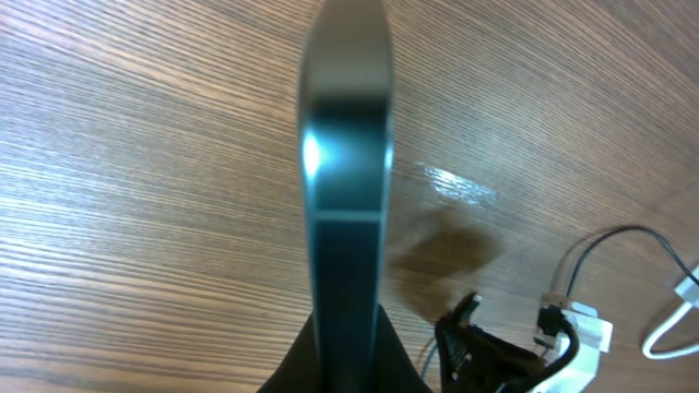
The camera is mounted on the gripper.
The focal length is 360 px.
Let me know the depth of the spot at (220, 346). 29.7 cm
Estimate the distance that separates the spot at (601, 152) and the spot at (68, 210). 39.5 cm
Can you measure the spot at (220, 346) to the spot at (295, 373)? 27.6 cm
